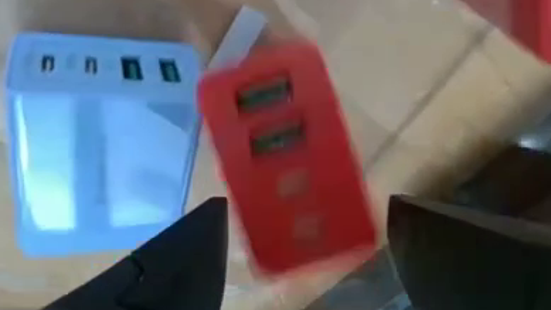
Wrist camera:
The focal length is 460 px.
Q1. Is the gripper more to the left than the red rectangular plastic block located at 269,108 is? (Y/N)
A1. N

